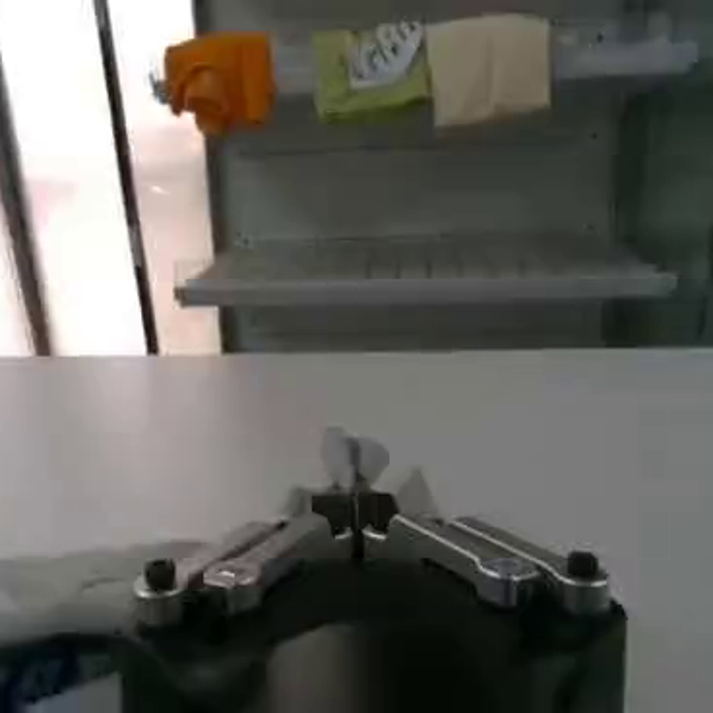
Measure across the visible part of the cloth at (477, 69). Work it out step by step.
Real size: about 18.6 cm
Edge pixels: (431, 75), (549, 61)
Size in pixels = sqrt((549 - 431)^2 + (75 - 61)^2) = 119 px
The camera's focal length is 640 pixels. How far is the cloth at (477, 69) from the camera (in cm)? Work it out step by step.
Distance from the camera = focal length * real size / size in pixels = 640 * 18.6 / 119 = 100.0 cm
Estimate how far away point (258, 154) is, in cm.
147.8
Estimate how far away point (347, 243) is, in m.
1.473
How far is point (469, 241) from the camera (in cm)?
141.5
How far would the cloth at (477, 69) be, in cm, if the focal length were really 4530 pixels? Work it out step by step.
Distance from the camera = focal length * real size / size in pixels = 4530 * 18.6 / 119 = 708.1 cm
